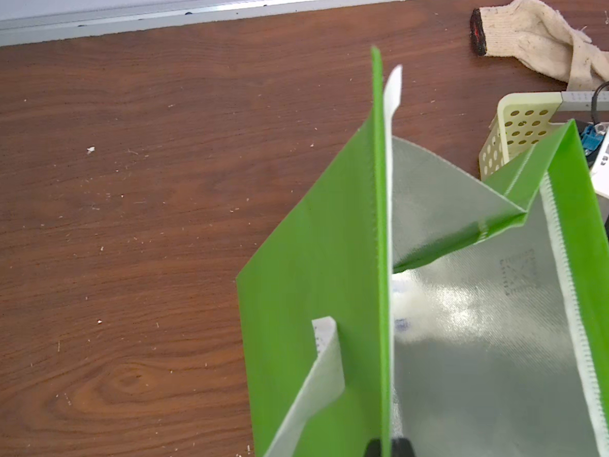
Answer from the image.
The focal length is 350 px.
Work out whether the point at (527,106) or the point at (550,32) is the more distant one.

point at (550,32)

Taking the point at (578,112) as the reference, how far behind it is the point at (122,47) in depth in cm? Just the number.

17.9

What's the depth to the point at (19,373) in cm? Just the number.

38.8

does the camera sit more than 100 cm from the point at (347,75)

No

Please tell me the depth of the point at (289,132) as seen from the camera. Report lengths in cm. Just the number.

42.0

Next, the distance between the point at (578,112) and the point at (550,32). Report lengths in cm. Just the number.

15.1

Taking depth into account, what's the distance between the point at (19,373) and the point at (289,132) in cm? Just the number.

34.2

